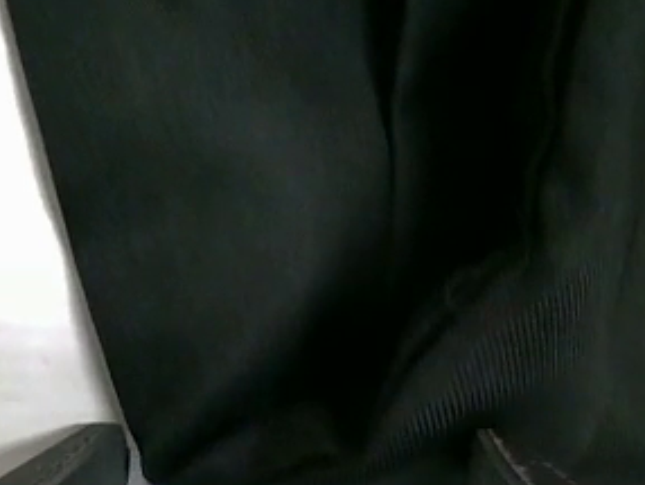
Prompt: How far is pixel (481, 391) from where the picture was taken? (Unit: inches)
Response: 6.0in

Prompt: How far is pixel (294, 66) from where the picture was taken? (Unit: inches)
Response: 5.9in

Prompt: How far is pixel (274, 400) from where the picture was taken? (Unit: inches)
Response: 6.1in

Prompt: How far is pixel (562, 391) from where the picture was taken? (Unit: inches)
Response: 6.3in

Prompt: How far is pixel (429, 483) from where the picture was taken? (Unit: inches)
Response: 6.3in

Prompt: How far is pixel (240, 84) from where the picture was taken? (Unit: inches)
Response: 5.7in

